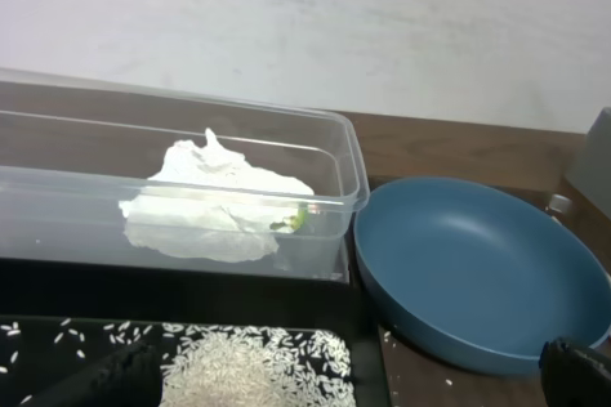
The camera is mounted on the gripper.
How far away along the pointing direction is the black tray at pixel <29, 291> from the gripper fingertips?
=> approximately 13.3 cm
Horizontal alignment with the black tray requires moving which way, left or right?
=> left
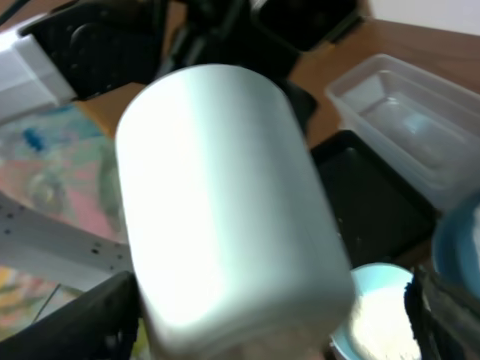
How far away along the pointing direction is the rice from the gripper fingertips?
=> approximately 18.8 cm
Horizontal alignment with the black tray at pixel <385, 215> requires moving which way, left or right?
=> right
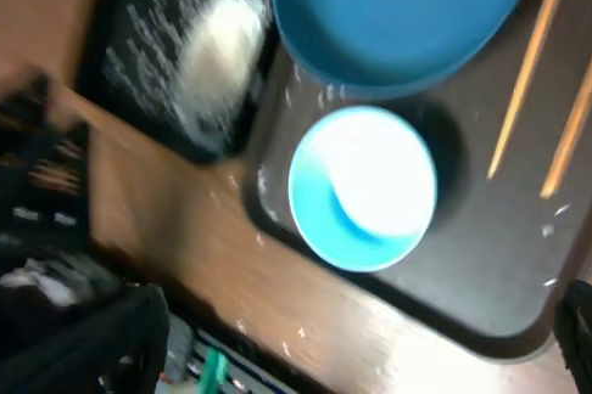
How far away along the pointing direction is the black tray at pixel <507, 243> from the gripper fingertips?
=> approximately 17.3 cm
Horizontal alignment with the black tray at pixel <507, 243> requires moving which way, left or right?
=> right
